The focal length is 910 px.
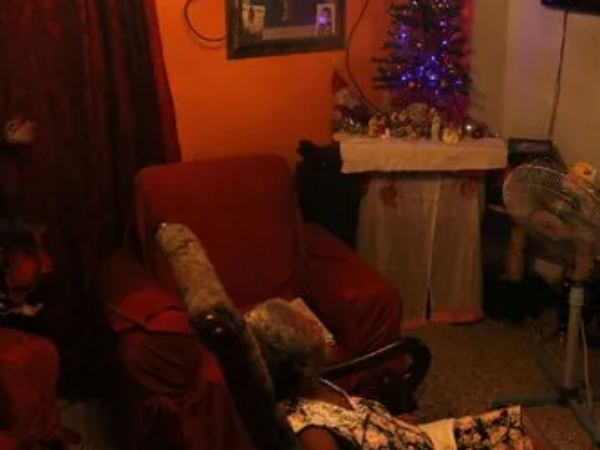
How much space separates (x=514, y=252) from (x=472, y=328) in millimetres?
392

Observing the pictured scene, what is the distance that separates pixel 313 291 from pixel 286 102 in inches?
41.1

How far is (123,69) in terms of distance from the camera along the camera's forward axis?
3406 mm

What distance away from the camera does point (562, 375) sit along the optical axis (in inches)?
136

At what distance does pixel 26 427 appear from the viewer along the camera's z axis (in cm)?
267

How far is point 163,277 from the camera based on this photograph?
3250mm

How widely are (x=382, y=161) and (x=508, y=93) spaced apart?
87 cm

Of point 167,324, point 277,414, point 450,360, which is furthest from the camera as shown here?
point 450,360

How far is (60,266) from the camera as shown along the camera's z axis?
348cm

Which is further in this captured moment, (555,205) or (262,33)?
(262,33)

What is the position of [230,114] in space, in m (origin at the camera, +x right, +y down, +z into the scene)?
(-0.29, -0.47, 3.89)

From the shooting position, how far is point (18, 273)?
3.02 meters

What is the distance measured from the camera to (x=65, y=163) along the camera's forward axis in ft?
11.1

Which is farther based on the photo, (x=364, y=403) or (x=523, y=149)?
(x=523, y=149)

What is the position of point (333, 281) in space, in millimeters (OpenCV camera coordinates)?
(121, 200, 3270)

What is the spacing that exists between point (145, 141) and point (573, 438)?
1939 millimetres

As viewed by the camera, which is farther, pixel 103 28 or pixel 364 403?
pixel 103 28

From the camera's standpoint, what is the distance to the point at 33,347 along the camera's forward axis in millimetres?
2789

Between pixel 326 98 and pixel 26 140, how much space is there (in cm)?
149

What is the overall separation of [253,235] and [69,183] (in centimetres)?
69

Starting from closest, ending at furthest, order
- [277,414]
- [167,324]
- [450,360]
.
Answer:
[277,414]
[167,324]
[450,360]

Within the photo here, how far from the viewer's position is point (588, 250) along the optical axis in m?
3.02

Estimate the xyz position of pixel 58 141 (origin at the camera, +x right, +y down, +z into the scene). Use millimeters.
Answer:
(-857, -298, 3340)
